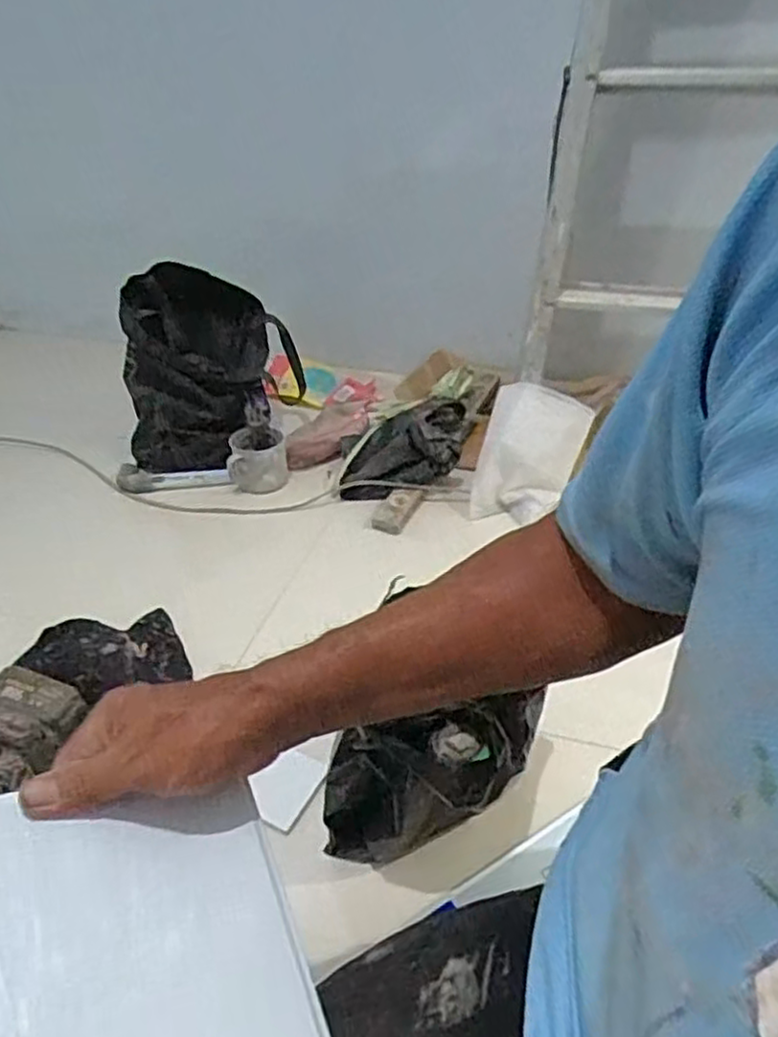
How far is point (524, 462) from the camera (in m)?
1.241
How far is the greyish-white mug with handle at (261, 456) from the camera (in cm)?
133.1
